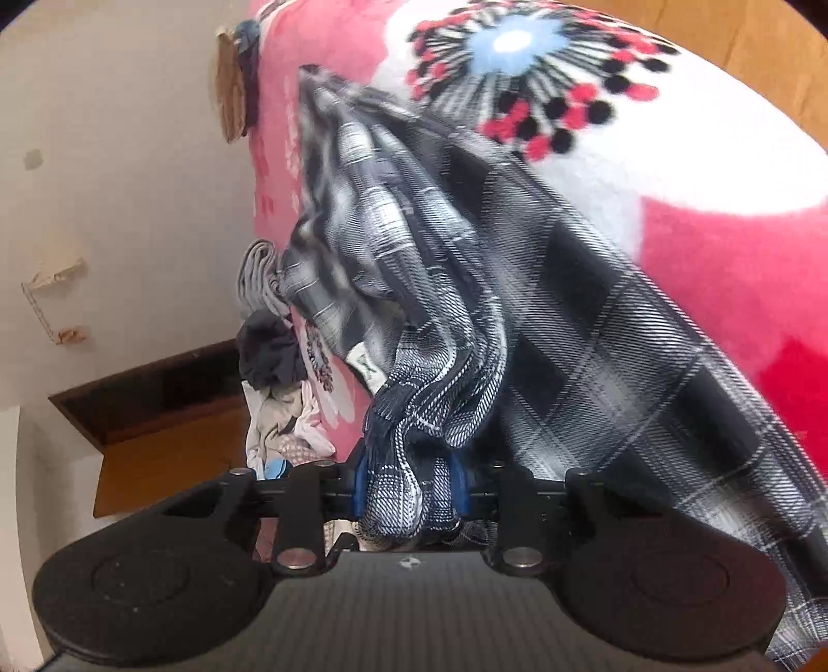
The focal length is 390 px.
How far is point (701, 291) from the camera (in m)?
0.086
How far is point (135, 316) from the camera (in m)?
1.668
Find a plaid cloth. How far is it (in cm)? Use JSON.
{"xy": [429, 250], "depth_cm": 14.7}
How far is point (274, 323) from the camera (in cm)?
69.5
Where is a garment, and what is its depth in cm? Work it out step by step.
Position in the image: (265, 341)
Edges: (256, 310), (276, 386)
Span in pixels = sqrt((276 - 256)**2 + (386 - 310)**2) = 79 px
Actual span ~ 15.1 cm
Depth = focal length * actual span / span in pixels = 390 * 15.1 / 79 = 74.5 cm
